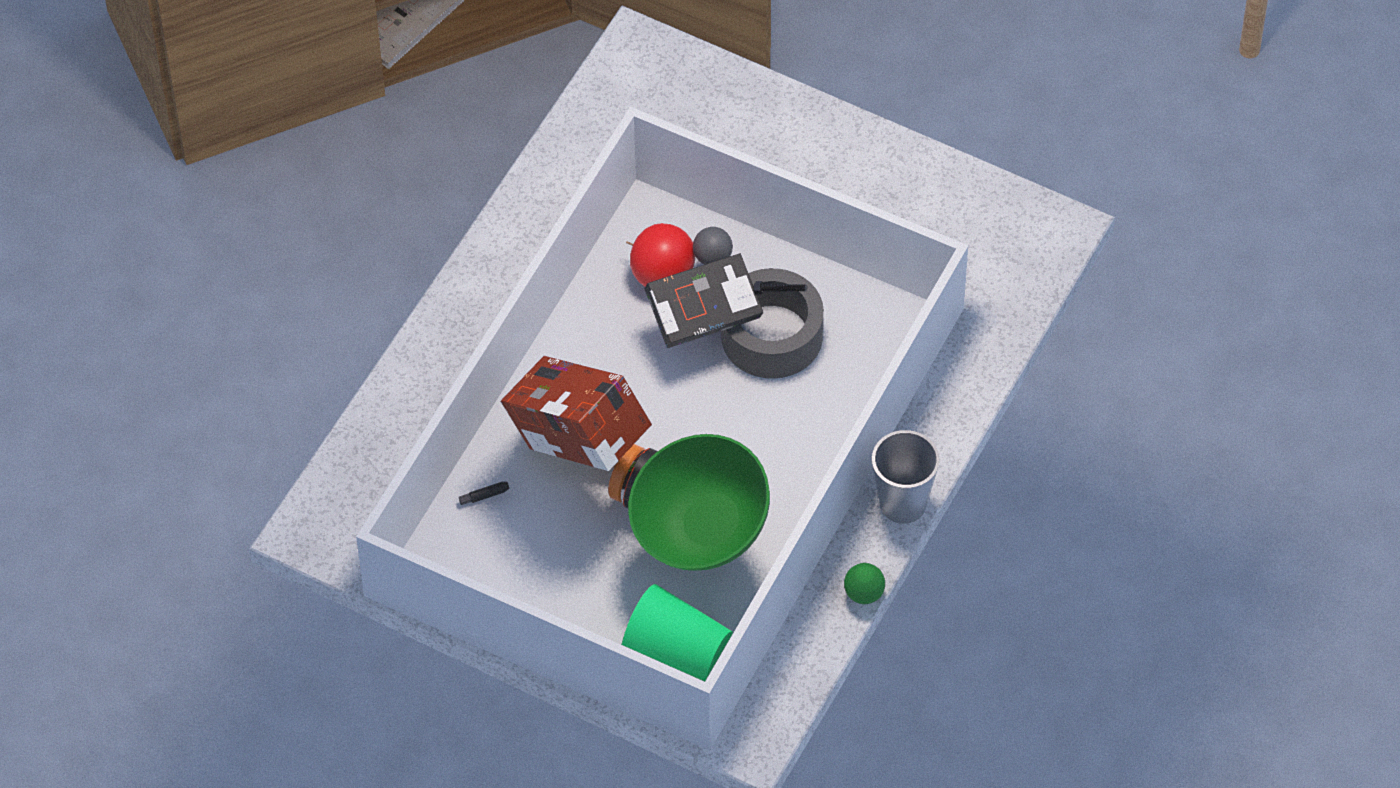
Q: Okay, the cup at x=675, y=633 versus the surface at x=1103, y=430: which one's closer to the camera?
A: The cup at x=675, y=633.
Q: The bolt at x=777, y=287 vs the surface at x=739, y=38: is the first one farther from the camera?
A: Nope.
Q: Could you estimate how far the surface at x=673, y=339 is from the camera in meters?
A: 4.91m.
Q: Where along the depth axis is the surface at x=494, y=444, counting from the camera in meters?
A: 4.92m.
